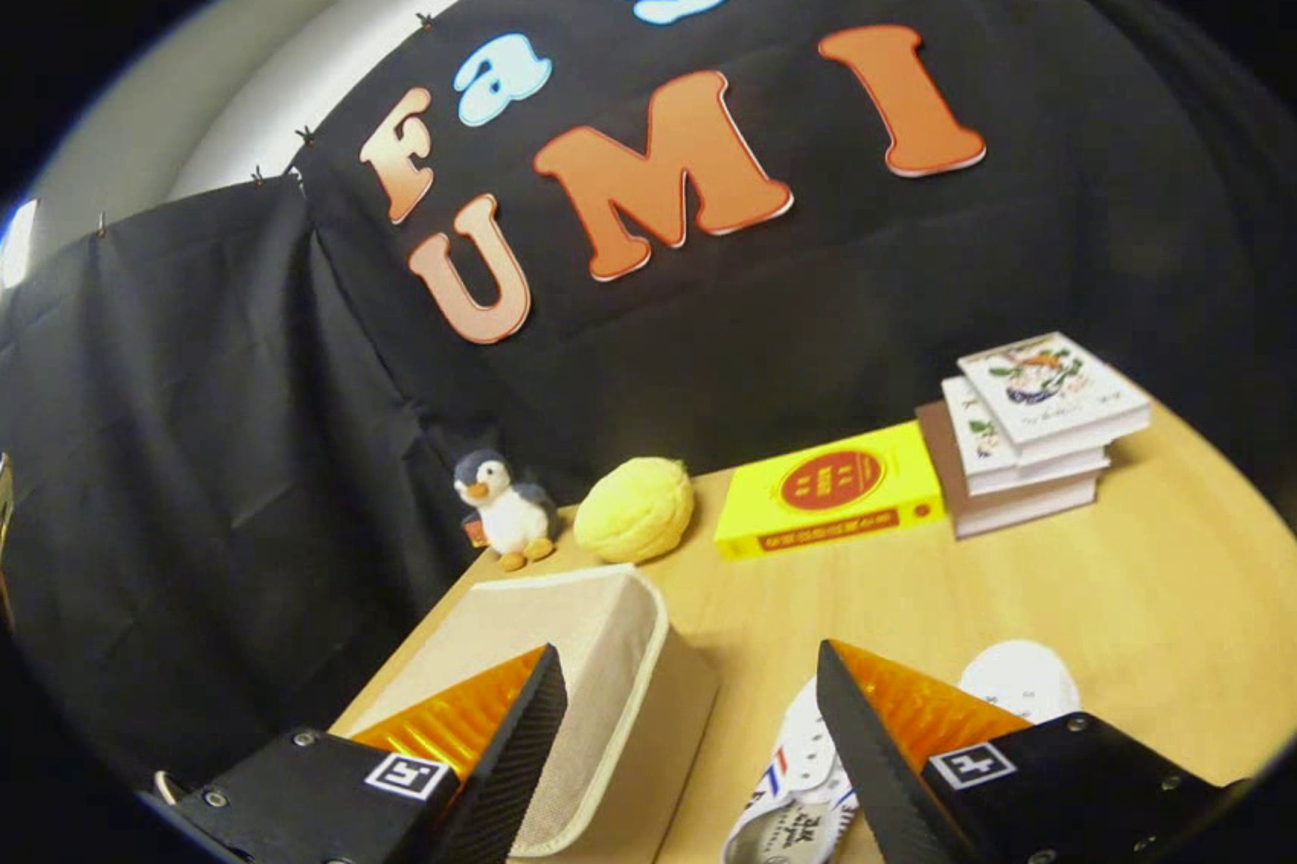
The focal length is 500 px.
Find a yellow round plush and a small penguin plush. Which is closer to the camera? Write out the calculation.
Yellow round plush: pixel (639, 506), depth ≈ 60.7 cm
Small penguin plush: pixel (517, 506), depth ≈ 77.7 cm
Comparison: 60.7 < 77.7
Closer: yellow round plush
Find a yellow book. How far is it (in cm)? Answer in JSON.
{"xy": [855, 486], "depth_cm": 52.7}
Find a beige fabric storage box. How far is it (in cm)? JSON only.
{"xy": [590, 613], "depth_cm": 31.7}
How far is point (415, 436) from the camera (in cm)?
110.6
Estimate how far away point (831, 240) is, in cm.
66.0
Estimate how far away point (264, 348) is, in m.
0.84
